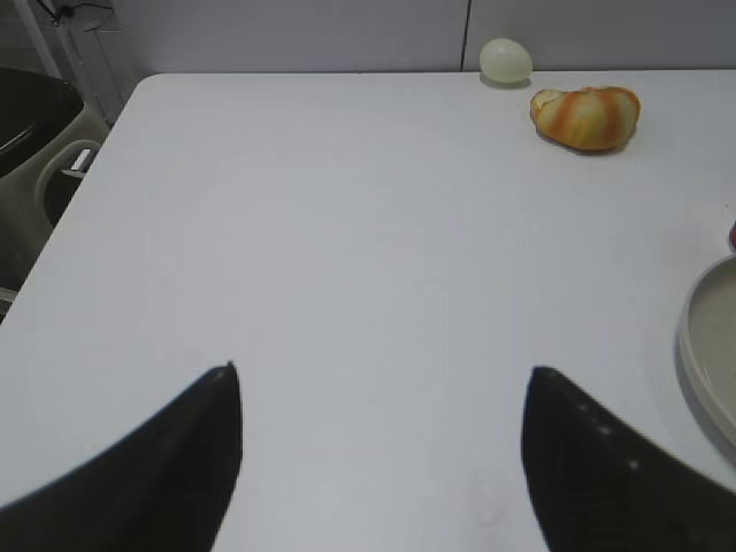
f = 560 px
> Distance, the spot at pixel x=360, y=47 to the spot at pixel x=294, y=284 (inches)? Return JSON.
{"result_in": 13.7}
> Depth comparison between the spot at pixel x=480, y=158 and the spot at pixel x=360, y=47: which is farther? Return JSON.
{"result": "spot at pixel x=360, y=47"}
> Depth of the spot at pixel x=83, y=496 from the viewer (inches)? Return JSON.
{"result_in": 2.8}
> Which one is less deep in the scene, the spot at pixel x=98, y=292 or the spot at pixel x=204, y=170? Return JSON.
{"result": "spot at pixel x=98, y=292"}
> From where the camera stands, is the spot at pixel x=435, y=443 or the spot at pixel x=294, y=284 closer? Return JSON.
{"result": "spot at pixel x=435, y=443"}
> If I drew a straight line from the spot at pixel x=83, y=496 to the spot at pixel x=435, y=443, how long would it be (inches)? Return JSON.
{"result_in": 11.9}
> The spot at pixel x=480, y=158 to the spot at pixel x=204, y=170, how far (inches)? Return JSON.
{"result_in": 10.7}
